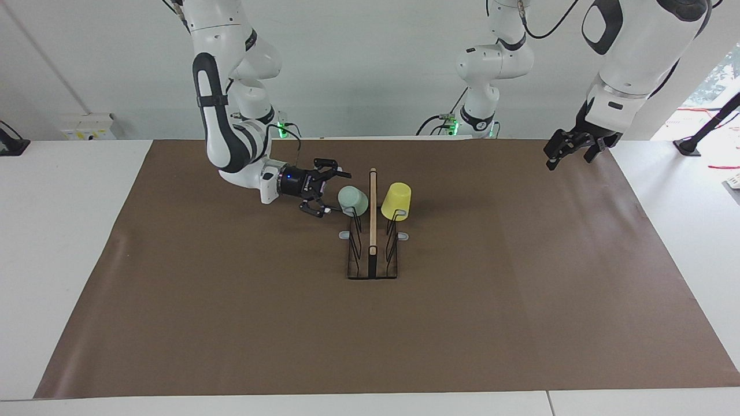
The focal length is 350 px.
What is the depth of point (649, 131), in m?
2.135
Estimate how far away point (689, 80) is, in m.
1.835
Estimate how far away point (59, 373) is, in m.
0.793
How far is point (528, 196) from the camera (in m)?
1.109
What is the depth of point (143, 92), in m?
1.755
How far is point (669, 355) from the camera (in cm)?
84.7
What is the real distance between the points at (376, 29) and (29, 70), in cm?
160.3
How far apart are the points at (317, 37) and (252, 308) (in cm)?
122.2
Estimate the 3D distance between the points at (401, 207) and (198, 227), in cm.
58.8
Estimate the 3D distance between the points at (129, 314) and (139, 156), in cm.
55.6
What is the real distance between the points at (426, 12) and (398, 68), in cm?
28.8
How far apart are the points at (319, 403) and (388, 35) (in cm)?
146.0
